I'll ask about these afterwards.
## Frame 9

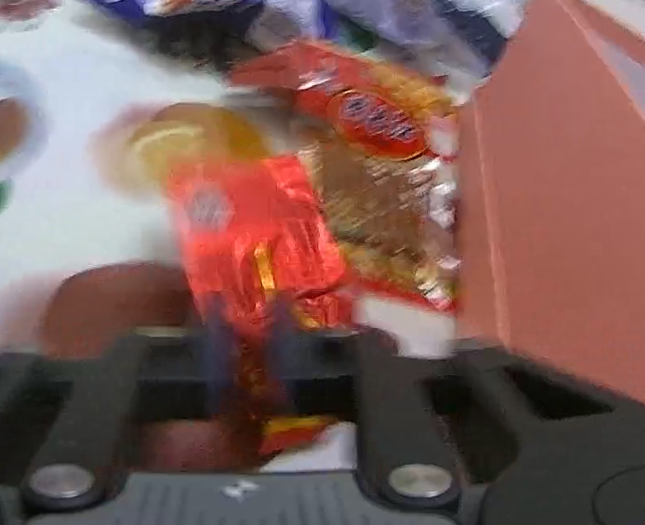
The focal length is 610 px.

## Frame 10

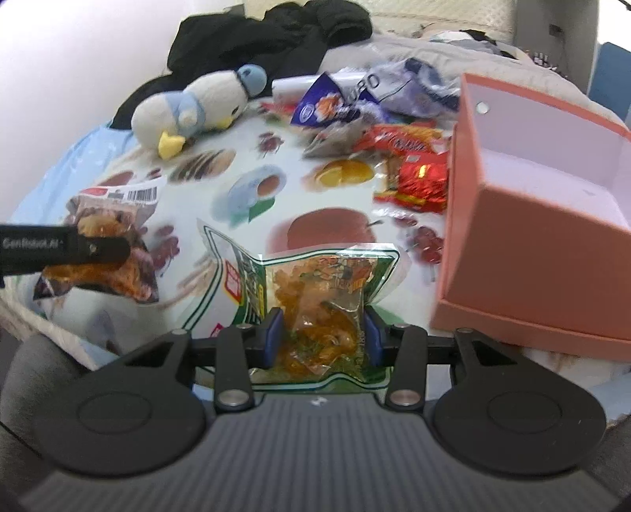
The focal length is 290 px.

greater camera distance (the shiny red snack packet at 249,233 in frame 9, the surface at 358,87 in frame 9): surface at 358,87 in frame 9
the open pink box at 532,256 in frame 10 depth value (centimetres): 12.4
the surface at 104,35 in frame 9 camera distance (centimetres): 29.8
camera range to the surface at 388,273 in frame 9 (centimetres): 26.9
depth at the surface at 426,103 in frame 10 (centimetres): 43.3
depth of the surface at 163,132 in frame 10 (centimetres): 40.4
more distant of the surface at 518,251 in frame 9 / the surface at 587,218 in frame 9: surface at 518,251 in frame 9
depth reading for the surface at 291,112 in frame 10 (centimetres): 51.5
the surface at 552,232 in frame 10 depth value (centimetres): 11.1
